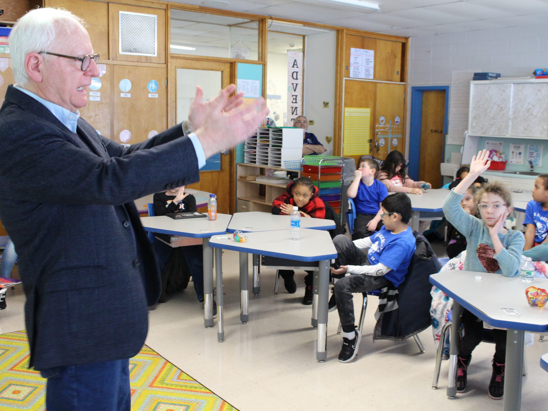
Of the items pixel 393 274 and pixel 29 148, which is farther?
pixel 393 274

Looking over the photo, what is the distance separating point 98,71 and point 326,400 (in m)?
2.12

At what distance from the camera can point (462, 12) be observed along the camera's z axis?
654 cm

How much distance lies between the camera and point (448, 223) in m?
6.23

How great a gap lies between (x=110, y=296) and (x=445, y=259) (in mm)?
2850

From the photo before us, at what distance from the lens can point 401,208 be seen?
336cm

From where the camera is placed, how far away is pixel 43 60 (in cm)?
118

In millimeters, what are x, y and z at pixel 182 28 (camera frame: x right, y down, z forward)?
(-1170, -2276, 6769)

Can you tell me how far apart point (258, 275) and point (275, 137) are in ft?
7.18

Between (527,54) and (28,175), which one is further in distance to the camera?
(527,54)

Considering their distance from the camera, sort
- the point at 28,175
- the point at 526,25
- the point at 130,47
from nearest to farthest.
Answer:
the point at 28,175, the point at 130,47, the point at 526,25

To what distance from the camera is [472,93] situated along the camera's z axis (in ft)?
24.6

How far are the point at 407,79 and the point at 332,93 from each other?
5.28 feet

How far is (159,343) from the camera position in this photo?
353cm

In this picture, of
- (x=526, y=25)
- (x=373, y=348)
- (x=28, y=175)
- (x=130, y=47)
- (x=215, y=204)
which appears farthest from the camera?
(x=526, y=25)

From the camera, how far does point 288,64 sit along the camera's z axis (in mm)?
8522

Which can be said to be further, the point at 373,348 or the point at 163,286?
the point at 163,286

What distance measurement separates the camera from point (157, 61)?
6358 mm

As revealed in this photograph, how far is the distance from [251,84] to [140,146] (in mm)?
5903

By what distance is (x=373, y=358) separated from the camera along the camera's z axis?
132 inches

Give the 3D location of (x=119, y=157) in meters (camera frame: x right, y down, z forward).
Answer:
(-0.40, -0.13, 1.37)

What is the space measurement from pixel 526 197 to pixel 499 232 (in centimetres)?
328

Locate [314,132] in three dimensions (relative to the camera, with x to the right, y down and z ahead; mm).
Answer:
(662, -1182, 8517)
